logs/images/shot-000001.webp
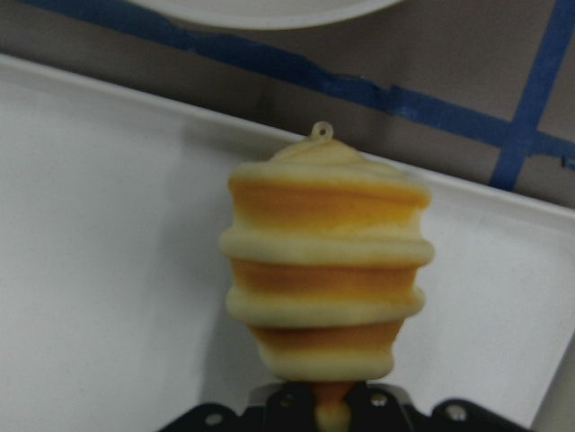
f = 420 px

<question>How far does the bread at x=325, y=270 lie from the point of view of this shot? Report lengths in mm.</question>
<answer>107 mm.</answer>
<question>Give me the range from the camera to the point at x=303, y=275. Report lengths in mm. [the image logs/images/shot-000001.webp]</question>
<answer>Its depth is about 107 mm.</answer>
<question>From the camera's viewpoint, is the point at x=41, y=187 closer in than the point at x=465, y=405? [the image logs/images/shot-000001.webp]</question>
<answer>No.</answer>
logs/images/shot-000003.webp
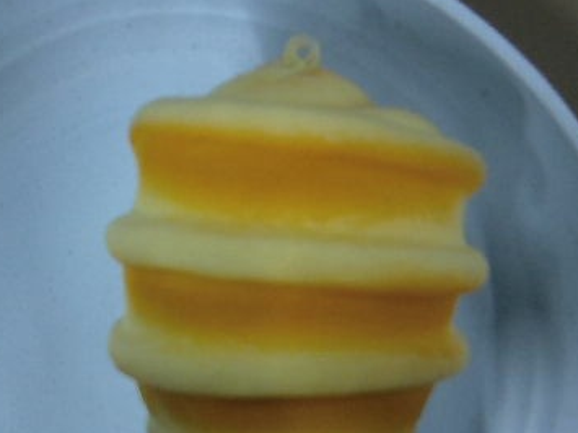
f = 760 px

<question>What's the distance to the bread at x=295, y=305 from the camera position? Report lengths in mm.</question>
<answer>Estimated at 108 mm.</answer>
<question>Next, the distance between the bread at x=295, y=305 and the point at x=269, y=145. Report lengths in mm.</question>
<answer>approx 23 mm</answer>
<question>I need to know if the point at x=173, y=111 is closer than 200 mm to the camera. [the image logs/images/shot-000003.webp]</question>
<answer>Yes.</answer>
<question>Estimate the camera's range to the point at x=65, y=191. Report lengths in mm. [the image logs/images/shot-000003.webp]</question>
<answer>The depth is 182 mm.</answer>
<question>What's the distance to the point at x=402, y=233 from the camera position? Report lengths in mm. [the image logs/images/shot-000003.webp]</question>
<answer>The camera is 115 mm from the point at x=402, y=233.</answer>
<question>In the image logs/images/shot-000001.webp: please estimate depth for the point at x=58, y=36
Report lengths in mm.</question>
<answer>It's 144 mm away.</answer>
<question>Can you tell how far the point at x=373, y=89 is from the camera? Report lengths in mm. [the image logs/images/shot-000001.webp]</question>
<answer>I'd estimate 149 mm.</answer>
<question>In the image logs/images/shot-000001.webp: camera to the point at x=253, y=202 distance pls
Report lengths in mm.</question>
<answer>Approximately 112 mm.</answer>
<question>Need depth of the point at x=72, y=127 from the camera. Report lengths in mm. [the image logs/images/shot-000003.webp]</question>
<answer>About 178 mm.</answer>
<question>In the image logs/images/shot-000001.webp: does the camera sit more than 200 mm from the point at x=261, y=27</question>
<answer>No.</answer>
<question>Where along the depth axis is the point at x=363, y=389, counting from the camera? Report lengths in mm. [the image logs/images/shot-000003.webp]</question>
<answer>110 mm from the camera.</answer>
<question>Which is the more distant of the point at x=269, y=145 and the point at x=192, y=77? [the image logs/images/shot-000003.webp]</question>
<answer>the point at x=192, y=77</answer>
